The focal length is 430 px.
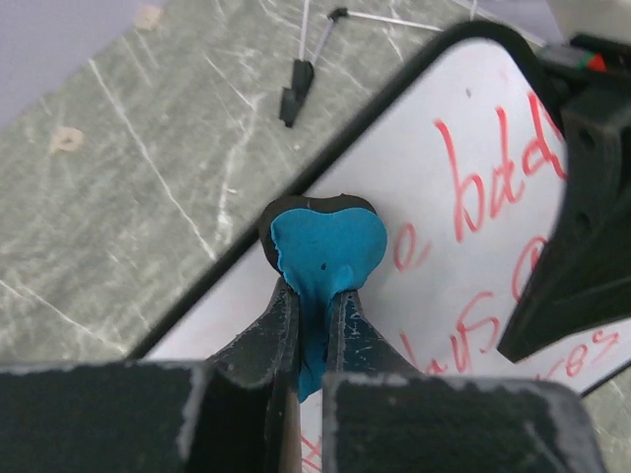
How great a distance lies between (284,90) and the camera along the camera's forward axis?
16.39 inches

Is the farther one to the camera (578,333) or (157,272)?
(157,272)

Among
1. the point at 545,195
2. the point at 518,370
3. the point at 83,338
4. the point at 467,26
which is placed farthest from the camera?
the point at 83,338

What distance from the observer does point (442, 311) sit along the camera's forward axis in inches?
6.93

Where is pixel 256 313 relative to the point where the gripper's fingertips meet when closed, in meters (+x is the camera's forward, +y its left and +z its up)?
(0.018, 0.026, -0.012)

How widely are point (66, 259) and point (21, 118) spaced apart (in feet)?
0.620

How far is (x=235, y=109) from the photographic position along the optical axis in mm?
458

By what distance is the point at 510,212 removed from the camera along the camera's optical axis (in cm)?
15.5

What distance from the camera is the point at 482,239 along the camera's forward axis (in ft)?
0.524

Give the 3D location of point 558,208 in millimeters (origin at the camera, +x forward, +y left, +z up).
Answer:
(157, -93, 11)

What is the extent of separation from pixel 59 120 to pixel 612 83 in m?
0.516

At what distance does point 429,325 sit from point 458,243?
0.041m

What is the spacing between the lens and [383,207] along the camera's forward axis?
0.483ft

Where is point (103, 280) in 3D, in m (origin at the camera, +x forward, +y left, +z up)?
(0.398, 0.192, -0.040)

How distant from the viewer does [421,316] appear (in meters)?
0.176

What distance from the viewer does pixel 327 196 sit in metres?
0.143

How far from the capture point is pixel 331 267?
0.128 m

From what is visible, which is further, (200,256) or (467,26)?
(200,256)

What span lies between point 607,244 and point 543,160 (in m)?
0.042

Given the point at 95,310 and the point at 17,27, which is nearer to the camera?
the point at 95,310

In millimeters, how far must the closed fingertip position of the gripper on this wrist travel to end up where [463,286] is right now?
61

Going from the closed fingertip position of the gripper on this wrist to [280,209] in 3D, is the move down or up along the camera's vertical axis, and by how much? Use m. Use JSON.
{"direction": "up", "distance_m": 0.027}

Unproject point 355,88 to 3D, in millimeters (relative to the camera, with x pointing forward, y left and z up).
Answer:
(453, -43, 158)

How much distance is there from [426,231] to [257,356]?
3.64 inches

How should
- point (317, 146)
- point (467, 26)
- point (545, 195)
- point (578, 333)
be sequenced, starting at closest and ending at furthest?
point (467, 26), point (545, 195), point (578, 333), point (317, 146)

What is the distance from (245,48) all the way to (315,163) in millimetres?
408

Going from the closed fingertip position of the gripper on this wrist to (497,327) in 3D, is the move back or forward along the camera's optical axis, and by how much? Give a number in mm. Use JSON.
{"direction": "forward", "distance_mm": 37}
